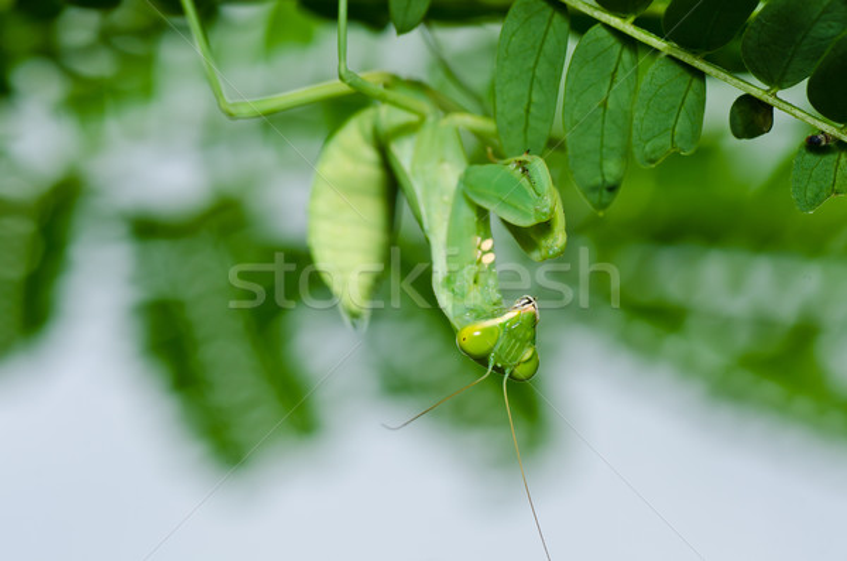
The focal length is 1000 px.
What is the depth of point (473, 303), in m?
0.115
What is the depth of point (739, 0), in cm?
8.8
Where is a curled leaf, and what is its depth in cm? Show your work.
Location: (599, 112)
Edge pixels: (595, 208), (603, 26)
Apparent size = sqrt((603 - 595)**2 + (208 - 26)**2) = 182 px
Real size ~ 1.8 cm
Distance from the camera = focal length * real size / apparent size = 1000 * 1.8 / 182 = 9.9 cm
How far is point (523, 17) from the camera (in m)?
0.095
